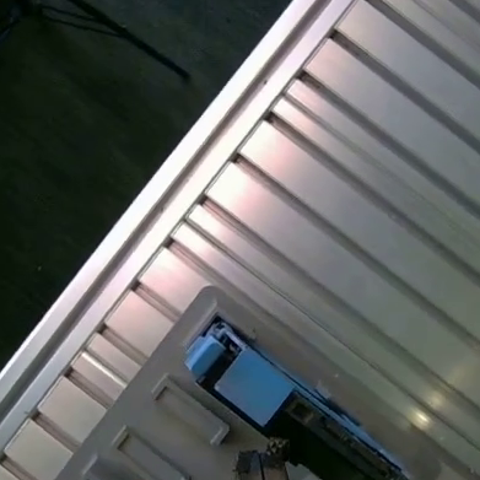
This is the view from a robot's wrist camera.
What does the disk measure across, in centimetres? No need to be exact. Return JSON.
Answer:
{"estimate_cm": 3}
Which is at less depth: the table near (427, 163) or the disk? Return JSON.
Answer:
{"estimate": "disk"}
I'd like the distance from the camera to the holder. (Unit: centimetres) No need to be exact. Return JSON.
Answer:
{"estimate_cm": 34}
